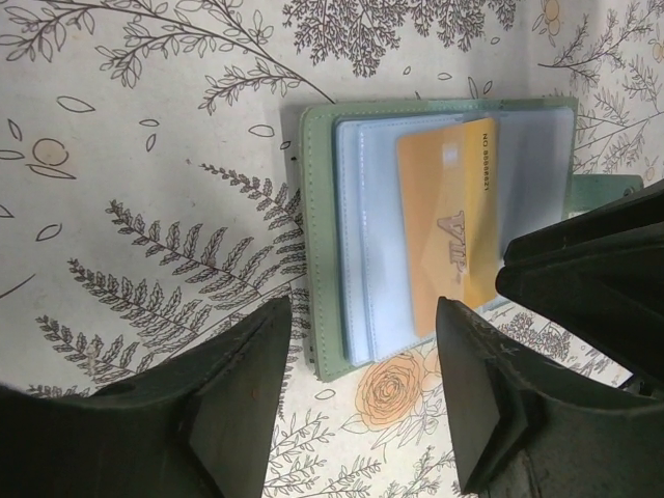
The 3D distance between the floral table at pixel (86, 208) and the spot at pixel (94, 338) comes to 3.9 centimeters.
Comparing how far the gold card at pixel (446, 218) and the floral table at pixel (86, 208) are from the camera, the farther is the gold card.
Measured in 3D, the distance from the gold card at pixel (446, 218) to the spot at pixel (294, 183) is 6.6 centimeters.
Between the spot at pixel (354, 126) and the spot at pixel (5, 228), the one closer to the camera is the spot at pixel (5, 228).
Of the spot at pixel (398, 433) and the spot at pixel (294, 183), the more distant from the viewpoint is the spot at pixel (398, 433).
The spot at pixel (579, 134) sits 23.1 centimeters from the camera.
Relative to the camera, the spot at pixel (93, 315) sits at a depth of 13.8 centimeters.
